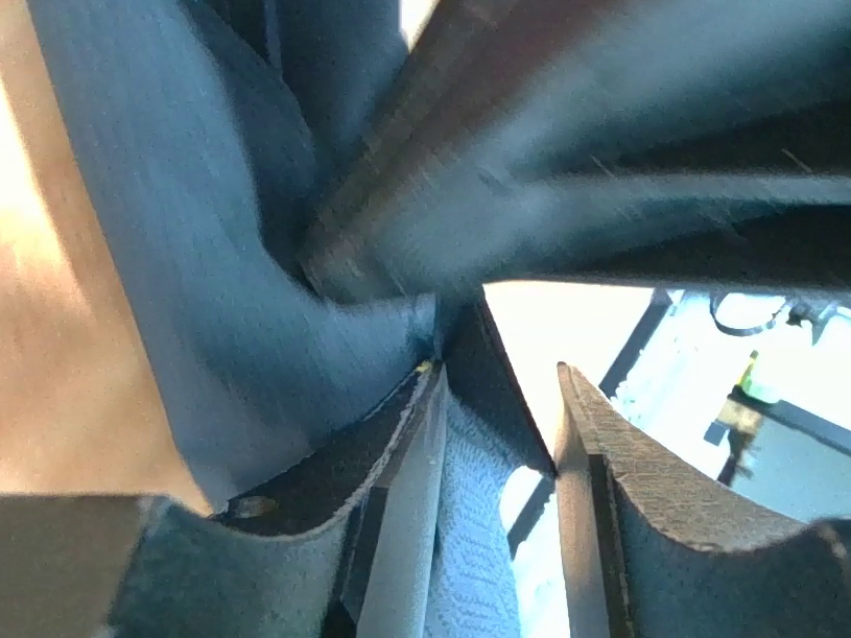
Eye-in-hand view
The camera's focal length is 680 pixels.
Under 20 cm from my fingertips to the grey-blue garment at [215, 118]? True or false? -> True
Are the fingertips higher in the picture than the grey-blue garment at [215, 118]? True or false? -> False
